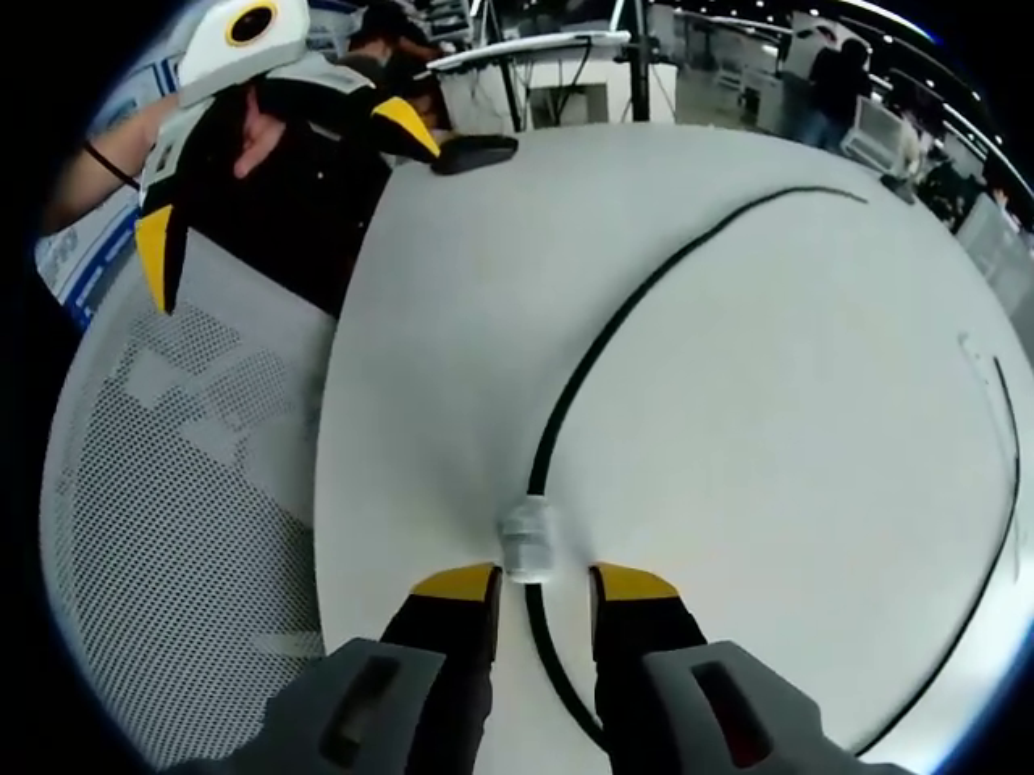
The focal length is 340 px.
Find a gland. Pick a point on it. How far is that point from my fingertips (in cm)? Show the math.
Where the fingertips would meet: pixel (543, 557), depth ≈ 12.5 cm
Gland: pixel (525, 541), depth ≈ 11.0 cm
Forward = object depth - fingertip depth = 11.0 - 12.5 = -1.5 cm
Right of the fingertips ≈ -0.7 cm
Down from the fingertips ≈ -1.4 cm
Straight-line distance = √(forward² + right² + down²) = √((-1.5)² + (-0.7)² + (-1.4)²) = 2.2 cm
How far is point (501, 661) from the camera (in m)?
0.11
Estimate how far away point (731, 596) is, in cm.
10.5
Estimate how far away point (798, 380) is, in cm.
14.4
